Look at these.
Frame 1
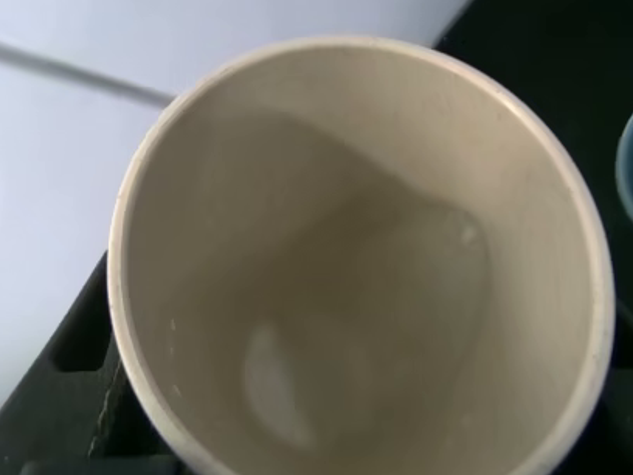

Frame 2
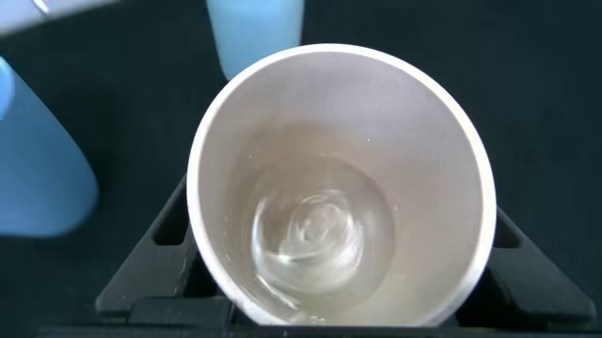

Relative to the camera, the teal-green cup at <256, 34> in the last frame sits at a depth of 20 cm.
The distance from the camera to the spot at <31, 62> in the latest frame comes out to 28 cm.
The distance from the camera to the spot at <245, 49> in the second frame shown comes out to 21 cm.
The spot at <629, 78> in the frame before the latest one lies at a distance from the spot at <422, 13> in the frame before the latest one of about 12 cm.
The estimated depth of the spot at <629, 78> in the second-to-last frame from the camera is 26 cm.
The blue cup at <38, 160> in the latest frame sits 15 cm from the camera.
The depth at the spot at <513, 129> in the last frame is 26 cm.
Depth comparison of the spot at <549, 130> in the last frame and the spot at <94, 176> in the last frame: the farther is the spot at <549, 130> in the last frame.
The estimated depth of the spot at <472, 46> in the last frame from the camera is 32 cm.
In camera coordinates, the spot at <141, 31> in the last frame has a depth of 30 cm.
